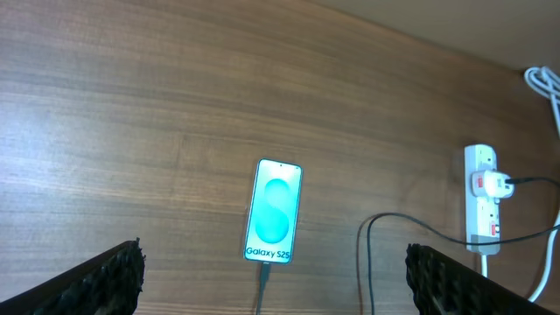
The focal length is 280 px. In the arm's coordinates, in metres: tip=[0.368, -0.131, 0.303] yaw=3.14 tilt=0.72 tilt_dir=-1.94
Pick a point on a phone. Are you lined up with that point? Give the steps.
Phone: at (276, 188)
Spot straight below the gripper: (209, 227)
Gap right in the image ~ 0.096 m
Gap up in the image ~ 0.057 m
Image right, in the arm's axes = (cos(yaw), sin(yaw)) = (cos(3.14), sin(3.14)) = (-1.000, 0.002)
Image up, in the arm's axes = (-sin(yaw), cos(yaw)) = (-0.002, -1.000)
Move = gap right * image right + gap up * image up = 0.096 * (-1.000, 0.002) + 0.057 * (-0.002, -1.000) = (-0.096, -0.057) m
New position = tip + move = (0.368, -0.131) + (-0.096, -0.057) = (0.272, -0.188) m
Distance to move = sqrt((-0.096)**2 + (-0.057)**2) = 0.112 m
Lined up (within 0.02 m)? 0.112 >= 0.02, so no
